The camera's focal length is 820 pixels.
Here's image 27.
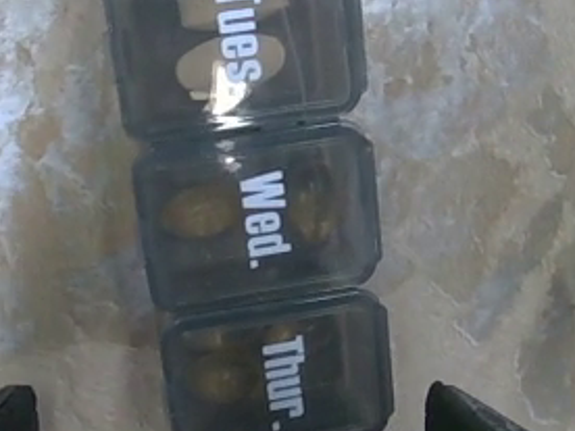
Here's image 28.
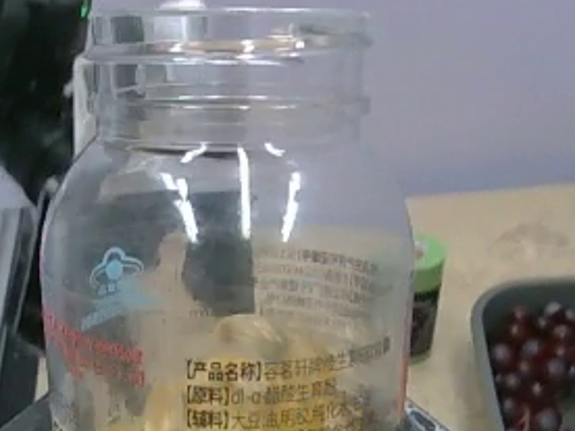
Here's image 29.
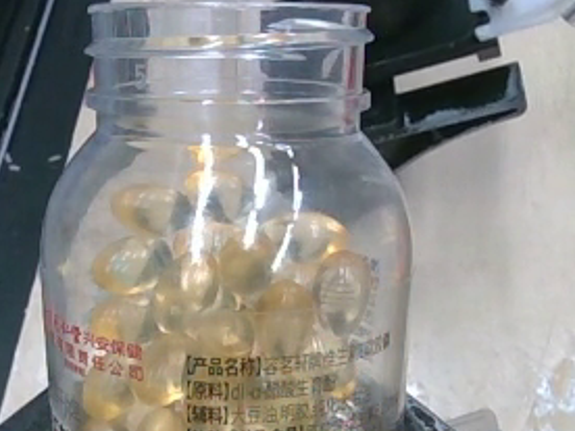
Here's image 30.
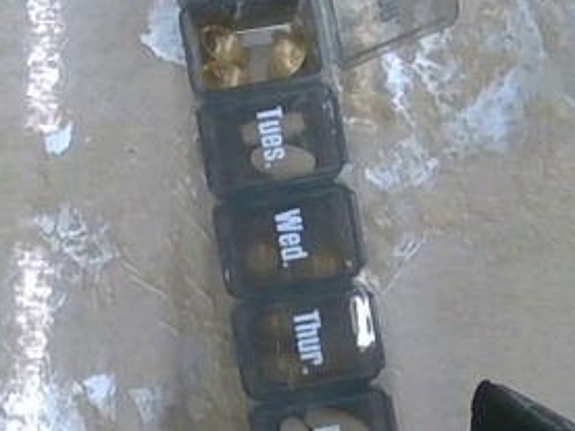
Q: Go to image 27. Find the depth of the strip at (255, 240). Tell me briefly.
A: Somewhere near 13.4 centimetres.
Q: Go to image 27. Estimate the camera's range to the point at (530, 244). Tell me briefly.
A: About 17.0 centimetres from the camera.
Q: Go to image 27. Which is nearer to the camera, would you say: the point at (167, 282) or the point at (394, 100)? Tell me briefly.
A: That would be the point at (167, 282).
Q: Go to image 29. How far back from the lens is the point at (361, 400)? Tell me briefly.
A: It's 10.0 centimetres away.
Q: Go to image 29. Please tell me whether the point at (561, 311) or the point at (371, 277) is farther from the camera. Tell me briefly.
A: The point at (561, 311) lies farther out.
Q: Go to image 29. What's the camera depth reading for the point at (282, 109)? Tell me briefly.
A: Its depth is about 9.3 centimetres.
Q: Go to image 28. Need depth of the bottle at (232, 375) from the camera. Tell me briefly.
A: Estimated at 9.3 centimetres.
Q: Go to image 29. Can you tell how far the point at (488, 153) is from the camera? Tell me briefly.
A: 46.7 centimetres.
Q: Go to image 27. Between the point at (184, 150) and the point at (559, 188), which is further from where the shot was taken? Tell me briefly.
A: Farther: the point at (559, 188)
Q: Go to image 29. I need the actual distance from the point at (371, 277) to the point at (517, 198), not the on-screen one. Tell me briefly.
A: approx 37.0 centimetres
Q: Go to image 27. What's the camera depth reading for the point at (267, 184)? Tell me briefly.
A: Maybe 13.3 centimetres.
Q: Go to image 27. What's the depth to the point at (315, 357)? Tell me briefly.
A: 14.0 centimetres from the camera.
